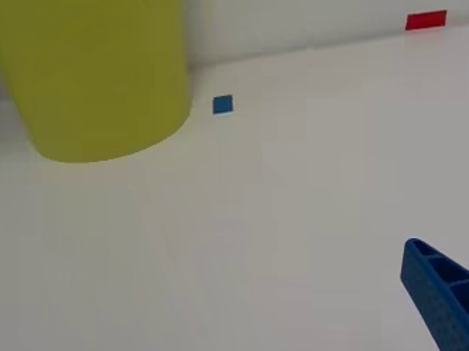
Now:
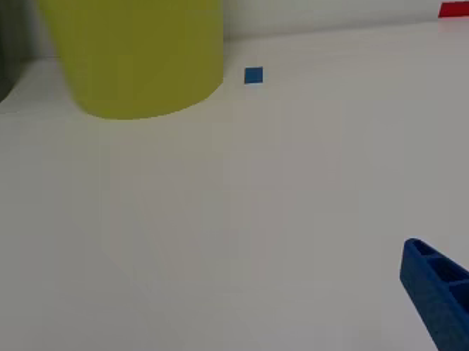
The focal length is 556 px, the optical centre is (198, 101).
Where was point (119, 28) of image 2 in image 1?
[75, 65]
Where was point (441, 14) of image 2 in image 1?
[408, 26]
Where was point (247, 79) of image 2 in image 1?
[216, 109]
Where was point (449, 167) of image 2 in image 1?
[438, 190]
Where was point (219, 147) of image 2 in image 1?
[192, 186]
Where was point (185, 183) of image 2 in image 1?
[158, 230]
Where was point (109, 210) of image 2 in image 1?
[75, 268]
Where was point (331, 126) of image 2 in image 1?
[308, 153]
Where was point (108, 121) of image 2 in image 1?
[70, 165]
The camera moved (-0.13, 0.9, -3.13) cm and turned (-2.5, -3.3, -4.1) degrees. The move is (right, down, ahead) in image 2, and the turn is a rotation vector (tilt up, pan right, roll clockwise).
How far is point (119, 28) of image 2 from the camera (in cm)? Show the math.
Match in image 1: (75, 65)
Lens distortion: small
Corrected for the turn = (75, 65) rotated by (2.5, 3.3, 4.1) degrees = (111, 34)
Shift in x = 111 - 119 = -8 px, too small to triangulate
Depth ~ 47.0 cm
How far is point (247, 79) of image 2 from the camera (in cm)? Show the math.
Match in image 1: (216, 109)
Lens distortion: small
Corrected for the turn = (216, 109) rotated by (2.5, 3.3, 4.1) degrees = (248, 87)
Shift in y = 87 - 79 = 8 px, too small to triangulate
Depth ~ 56.2 cm
